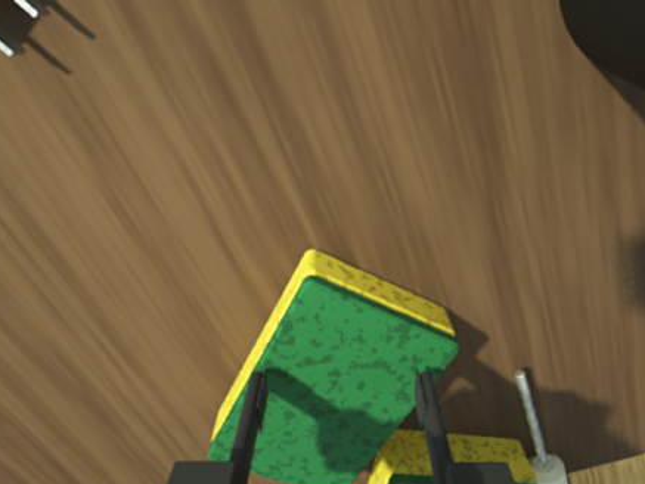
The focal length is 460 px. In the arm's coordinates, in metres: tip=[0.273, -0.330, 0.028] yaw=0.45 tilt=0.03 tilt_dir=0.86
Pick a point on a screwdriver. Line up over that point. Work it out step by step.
Screwdriver: pixel (549, 468)
Spot straight below the gripper: (340, 371)
Error right in the picture: about 0.092 m
Error up in the picture: about -0.069 m
Picture right, in the arm's axes = (cos(yaw), sin(yaw)) = (cos(0.45), sin(0.45)) = (0.900, 0.435)
Picture up, in the arm's axes = (-sin(yaw), cos(yaw)) = (-0.435, 0.900)
Move = error right * picture right + error up * picture up = 0.092 * (0.900, 0.435) + (-0.069) * (-0.435, 0.900) = (0.113, -0.022) m
Target = tip + move = (0.273, -0.330) + (0.113, -0.022) = (0.386, -0.352) m
Distance to move = sqrt(0.113^2 + (-0.022)^2) = 0.115 m
Lined up already (within 0.02 m)? 0.115 >= 0.02, so no
